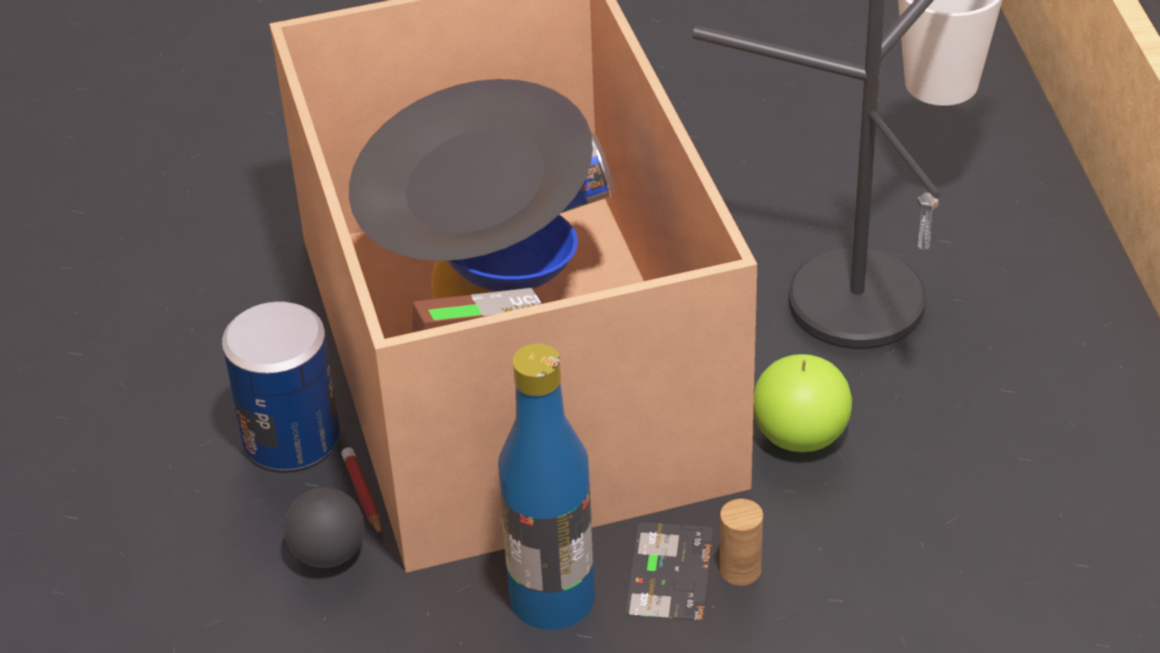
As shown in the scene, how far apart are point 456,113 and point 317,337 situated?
8.67 inches

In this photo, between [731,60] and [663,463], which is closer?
[663,463]

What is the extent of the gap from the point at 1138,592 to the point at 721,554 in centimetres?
29.0

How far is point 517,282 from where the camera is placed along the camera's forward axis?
1.588 m

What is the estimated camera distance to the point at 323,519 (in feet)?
5.033

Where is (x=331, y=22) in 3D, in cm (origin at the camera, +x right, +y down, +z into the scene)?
(-19.2, -23.4, 169.1)

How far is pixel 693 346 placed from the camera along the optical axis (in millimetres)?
1497

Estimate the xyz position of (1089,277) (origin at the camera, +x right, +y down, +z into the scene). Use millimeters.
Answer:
(410, -40, 1768)

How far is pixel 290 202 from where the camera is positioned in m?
1.872

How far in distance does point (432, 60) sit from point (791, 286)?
1.106 feet

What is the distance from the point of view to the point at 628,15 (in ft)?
6.742

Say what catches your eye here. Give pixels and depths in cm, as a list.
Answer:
- ball [324, 527]: 153.3 cm
- plate [471, 169]: 165.5 cm

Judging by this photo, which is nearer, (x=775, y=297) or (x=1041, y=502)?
(x=1041, y=502)

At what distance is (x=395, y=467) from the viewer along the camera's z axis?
149.2cm

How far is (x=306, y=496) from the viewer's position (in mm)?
1549

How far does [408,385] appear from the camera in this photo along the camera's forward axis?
56.89 inches

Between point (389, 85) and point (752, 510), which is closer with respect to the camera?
point (752, 510)

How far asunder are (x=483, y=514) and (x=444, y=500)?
0.035m
